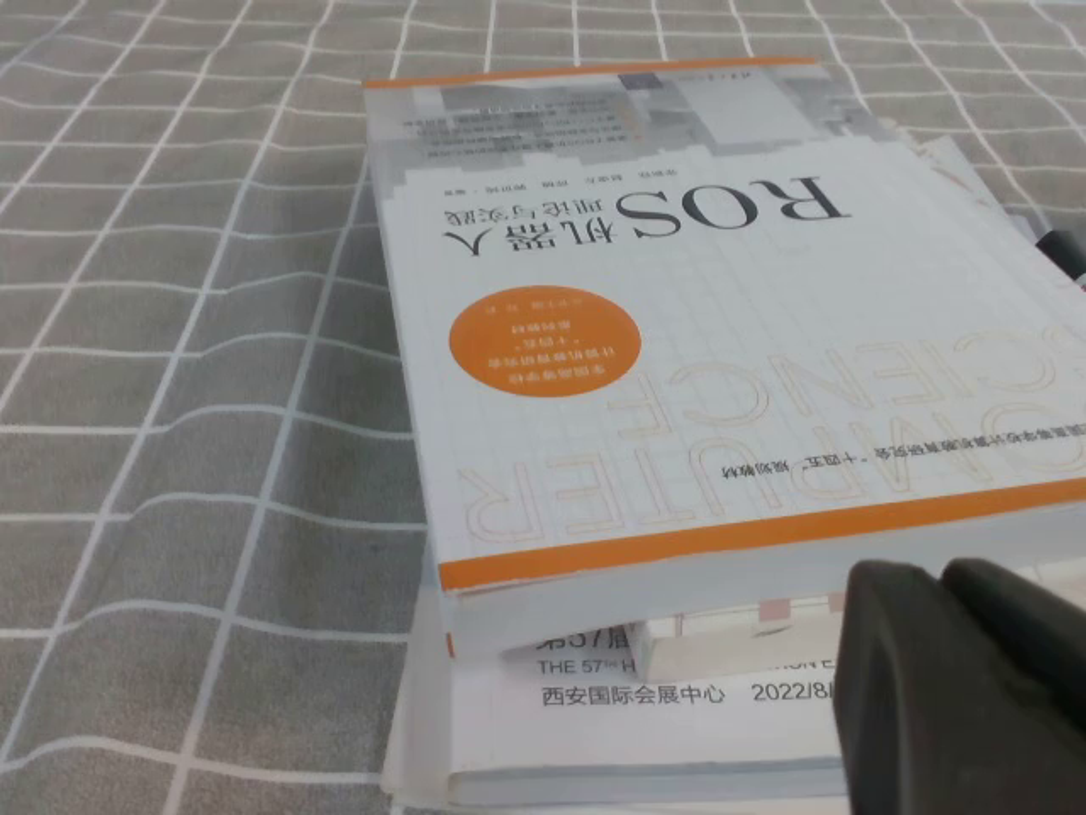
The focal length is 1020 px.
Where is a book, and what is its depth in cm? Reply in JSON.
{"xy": [679, 376], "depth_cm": 26.7}
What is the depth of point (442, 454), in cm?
24.5
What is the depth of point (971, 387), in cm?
26.4
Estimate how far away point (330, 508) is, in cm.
29.7
